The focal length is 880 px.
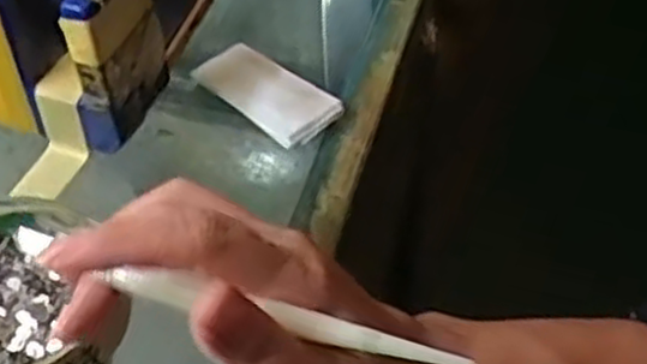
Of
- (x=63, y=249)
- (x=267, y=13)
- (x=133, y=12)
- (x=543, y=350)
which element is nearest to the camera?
(x=63, y=249)

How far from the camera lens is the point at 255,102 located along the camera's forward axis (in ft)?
1.374

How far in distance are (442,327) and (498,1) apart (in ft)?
3.016

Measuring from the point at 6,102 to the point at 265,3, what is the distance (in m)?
0.259

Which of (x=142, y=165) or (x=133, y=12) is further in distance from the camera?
(x=142, y=165)

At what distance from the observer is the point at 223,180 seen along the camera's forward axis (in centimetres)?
67.8

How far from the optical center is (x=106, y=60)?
366mm

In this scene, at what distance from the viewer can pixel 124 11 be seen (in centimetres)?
37.0

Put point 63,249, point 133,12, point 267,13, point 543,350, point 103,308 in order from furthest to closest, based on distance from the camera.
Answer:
point 267,13 > point 133,12 > point 543,350 > point 103,308 > point 63,249

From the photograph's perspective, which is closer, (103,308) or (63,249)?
(63,249)

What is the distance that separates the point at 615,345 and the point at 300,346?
14.8 cm

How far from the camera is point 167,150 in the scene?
26.12 inches

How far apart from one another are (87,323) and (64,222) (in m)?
0.083

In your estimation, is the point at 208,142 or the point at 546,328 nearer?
the point at 546,328

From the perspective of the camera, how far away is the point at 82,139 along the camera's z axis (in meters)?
0.405

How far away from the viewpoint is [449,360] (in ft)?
0.860

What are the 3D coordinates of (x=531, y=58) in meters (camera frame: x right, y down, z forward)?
(0.296, -0.176, 1.246)

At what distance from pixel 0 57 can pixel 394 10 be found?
20.5cm

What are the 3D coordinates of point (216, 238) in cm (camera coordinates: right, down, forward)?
(-3.1, 1.7, 26.1)

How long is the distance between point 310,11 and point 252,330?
40.0cm

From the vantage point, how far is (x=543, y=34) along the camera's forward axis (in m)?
1.225

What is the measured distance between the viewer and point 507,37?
121.2cm

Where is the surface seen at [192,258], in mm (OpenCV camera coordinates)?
(-38, 22, 260)
